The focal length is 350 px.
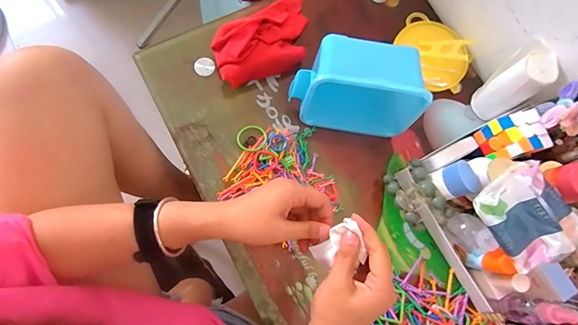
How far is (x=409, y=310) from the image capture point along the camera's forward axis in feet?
1.717

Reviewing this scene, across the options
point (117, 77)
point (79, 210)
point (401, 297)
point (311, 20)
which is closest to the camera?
point (79, 210)

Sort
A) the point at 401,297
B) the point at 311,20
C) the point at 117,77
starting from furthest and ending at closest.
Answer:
1. the point at 117,77
2. the point at 311,20
3. the point at 401,297

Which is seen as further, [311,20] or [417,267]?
[311,20]

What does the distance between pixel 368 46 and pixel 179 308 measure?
0.438m

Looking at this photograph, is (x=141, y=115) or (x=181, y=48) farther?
(x=141, y=115)

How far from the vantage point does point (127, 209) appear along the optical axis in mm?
352

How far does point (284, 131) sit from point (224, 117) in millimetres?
102

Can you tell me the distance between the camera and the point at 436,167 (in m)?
0.524

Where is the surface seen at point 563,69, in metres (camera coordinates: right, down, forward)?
(0.376, -0.128, 0.530)

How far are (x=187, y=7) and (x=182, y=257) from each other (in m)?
0.906

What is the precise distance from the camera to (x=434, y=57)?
626mm

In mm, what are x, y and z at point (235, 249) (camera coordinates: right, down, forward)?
(-83, 133, 525)

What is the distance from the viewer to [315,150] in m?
0.584

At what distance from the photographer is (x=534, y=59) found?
20.73 inches

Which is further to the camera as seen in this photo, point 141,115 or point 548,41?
point 141,115

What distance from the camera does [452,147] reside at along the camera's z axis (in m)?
0.536

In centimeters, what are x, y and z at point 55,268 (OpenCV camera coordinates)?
(-23.9, 10.8, 33.4)

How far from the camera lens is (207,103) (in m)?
0.583

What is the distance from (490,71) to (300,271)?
458mm

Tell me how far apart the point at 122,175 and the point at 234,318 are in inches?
10.60

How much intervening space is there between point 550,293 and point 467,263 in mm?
92

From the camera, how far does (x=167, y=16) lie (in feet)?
4.122
